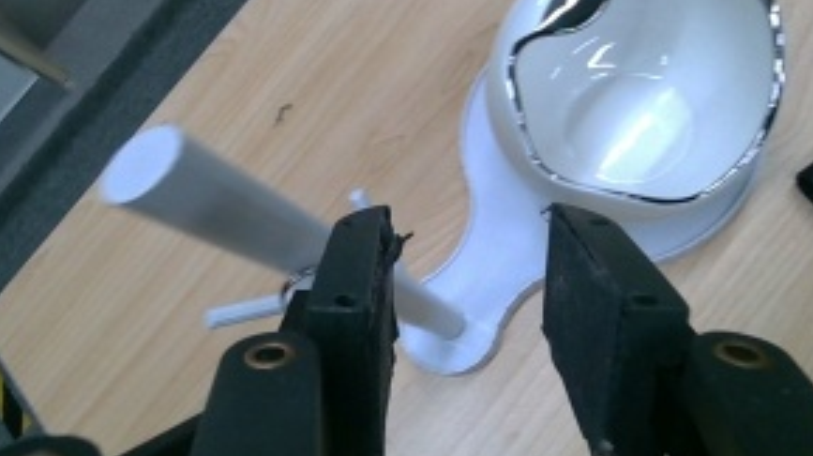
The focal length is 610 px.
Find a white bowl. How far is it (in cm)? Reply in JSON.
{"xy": [637, 66], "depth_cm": 34.5}
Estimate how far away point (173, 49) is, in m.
1.299
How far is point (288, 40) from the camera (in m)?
0.456
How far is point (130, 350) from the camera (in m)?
0.421
